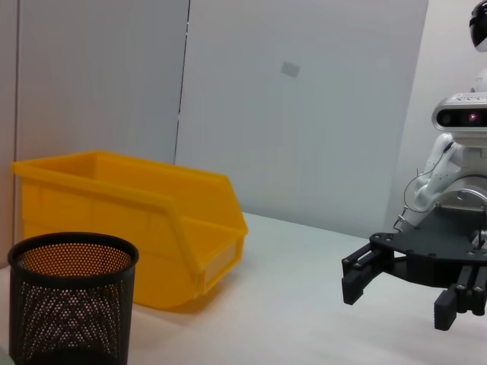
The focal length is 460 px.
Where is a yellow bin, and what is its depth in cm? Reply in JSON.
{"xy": [129, 220], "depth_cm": 44.0}
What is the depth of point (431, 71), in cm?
215.1
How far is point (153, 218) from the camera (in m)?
0.430
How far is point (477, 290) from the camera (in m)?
0.302
